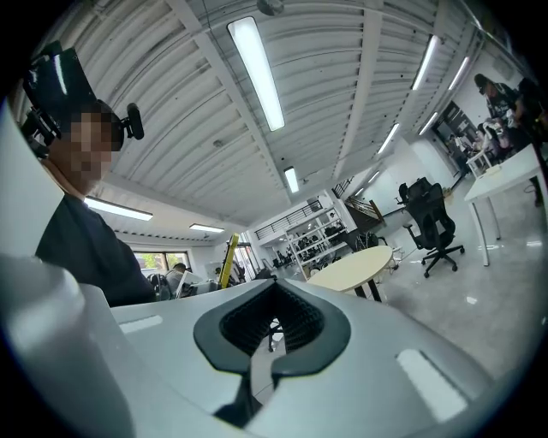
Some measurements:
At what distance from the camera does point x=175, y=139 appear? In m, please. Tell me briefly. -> Maybe 1.26 m.
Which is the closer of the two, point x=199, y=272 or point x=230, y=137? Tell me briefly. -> Going with point x=230, y=137.
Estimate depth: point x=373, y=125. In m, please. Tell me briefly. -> Close to 2.43 m.
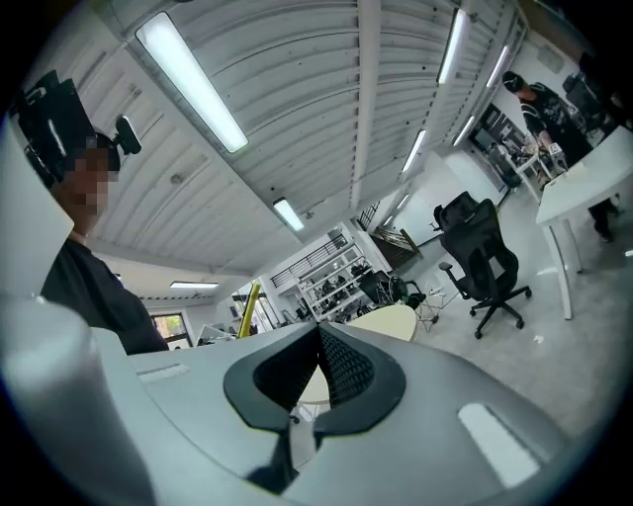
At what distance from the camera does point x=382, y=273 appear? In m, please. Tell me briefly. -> Maybe 2.15 m.
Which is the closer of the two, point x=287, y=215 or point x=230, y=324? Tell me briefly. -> Going with point x=287, y=215.
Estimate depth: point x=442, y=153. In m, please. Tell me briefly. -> Close to 3.48 m.
